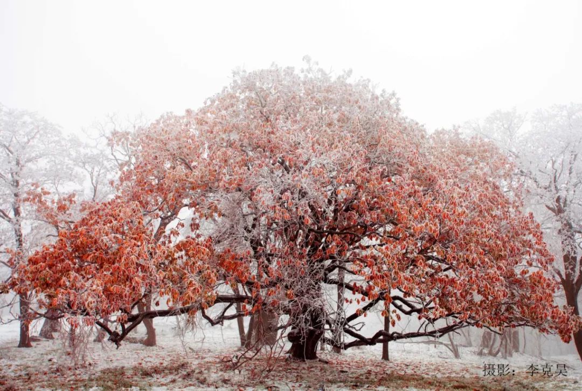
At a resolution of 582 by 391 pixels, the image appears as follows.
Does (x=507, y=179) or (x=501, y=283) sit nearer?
(x=501, y=283)

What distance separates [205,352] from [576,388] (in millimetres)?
13674

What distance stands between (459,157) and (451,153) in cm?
37

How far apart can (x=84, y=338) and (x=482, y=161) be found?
43.2 ft

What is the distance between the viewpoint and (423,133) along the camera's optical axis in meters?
12.8

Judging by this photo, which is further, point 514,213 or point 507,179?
point 507,179

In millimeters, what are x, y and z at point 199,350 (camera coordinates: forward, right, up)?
(17812, -4291, -7249)

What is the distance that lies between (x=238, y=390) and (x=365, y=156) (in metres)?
6.94

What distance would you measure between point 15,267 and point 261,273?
26.4 feet

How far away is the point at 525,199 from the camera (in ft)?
51.9

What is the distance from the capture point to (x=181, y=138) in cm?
1119

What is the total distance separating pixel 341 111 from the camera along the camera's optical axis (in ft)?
40.8

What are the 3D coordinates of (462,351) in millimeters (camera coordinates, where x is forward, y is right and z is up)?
(26688, 11972, -10898)

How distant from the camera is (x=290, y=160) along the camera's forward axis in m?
9.87

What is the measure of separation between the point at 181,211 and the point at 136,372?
671 centimetres

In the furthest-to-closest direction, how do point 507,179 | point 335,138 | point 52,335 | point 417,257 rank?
1. point 52,335
2. point 507,179
3. point 335,138
4. point 417,257

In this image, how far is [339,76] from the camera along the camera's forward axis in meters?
13.9

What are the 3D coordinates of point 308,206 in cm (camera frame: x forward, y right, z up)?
(977, 45, -28)

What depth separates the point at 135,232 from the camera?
8.91m

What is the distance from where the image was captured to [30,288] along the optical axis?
9953 mm

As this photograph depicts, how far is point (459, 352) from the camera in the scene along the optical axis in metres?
25.5

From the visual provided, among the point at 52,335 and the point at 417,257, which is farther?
the point at 52,335

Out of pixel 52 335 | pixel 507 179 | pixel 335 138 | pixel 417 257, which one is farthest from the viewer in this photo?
pixel 52 335
